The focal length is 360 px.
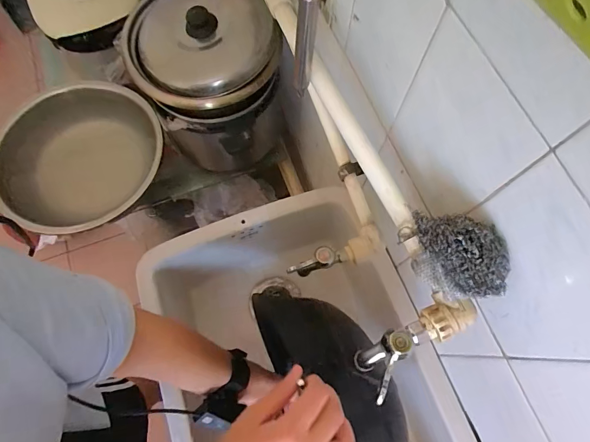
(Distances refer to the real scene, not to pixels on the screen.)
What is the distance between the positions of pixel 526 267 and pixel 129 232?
1.223 m

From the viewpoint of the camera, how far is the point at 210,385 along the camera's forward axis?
48.2cm

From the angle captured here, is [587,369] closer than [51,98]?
Yes

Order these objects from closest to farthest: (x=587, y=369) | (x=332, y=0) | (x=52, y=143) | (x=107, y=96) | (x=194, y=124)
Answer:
(x=587, y=369) < (x=332, y=0) < (x=194, y=124) < (x=107, y=96) < (x=52, y=143)

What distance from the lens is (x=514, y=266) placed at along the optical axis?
33.6 centimetres

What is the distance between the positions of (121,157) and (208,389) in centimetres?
80.1

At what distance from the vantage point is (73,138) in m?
1.038

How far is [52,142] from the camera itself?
3.476ft

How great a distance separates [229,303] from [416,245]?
51.2 cm

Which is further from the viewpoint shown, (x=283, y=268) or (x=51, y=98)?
(x=51, y=98)

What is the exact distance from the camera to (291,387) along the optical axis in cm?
32.4

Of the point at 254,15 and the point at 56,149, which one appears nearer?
the point at 254,15

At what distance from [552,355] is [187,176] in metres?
0.866

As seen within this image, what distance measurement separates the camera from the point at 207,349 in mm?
457

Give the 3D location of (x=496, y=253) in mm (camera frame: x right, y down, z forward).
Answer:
(178, 29, 322)

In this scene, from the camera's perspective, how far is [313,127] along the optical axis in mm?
827

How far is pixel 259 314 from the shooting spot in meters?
0.504

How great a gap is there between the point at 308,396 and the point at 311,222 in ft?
1.379

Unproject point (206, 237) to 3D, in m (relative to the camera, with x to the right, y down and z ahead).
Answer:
(-0.158, 0.029, 0.647)

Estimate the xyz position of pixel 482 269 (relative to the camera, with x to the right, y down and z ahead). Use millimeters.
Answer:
(167, 43, 324)

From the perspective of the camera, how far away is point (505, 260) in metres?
0.329

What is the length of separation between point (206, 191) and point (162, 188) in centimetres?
15.6

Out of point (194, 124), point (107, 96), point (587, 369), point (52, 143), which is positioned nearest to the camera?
point (587, 369)
